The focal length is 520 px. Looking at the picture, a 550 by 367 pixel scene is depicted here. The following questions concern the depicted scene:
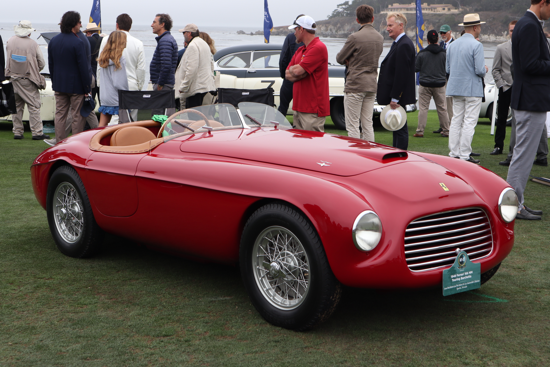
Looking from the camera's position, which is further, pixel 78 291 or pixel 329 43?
pixel 329 43

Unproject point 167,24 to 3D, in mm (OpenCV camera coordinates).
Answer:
(-1698, -2510, 8258)

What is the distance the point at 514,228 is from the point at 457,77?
12.1ft

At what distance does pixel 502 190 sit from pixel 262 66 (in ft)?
29.2

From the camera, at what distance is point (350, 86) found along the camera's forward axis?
7.06 meters

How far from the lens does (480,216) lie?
2.88 meters

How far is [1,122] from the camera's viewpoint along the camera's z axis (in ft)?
39.8

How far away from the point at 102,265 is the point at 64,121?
515 cm

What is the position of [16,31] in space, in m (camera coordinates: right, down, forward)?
(-4.43, -2.59, 8.95)

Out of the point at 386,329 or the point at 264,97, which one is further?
the point at 264,97

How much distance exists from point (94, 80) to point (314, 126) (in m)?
4.99

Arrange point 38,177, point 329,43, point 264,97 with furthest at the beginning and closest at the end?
point 329,43
point 264,97
point 38,177

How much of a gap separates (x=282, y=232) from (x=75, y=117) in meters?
6.39

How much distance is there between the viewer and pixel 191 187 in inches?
123

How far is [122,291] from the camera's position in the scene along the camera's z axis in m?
3.31

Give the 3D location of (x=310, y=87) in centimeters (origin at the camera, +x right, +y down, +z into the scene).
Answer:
(42, -112, 611)

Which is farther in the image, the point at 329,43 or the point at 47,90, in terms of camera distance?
the point at 329,43

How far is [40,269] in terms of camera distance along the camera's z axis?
145 inches

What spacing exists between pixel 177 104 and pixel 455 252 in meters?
8.87

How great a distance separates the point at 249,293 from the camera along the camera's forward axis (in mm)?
2930

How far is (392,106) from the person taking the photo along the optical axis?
6.66 m

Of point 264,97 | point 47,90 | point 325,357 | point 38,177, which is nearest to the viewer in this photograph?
point 325,357

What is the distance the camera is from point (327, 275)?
2.55 metres
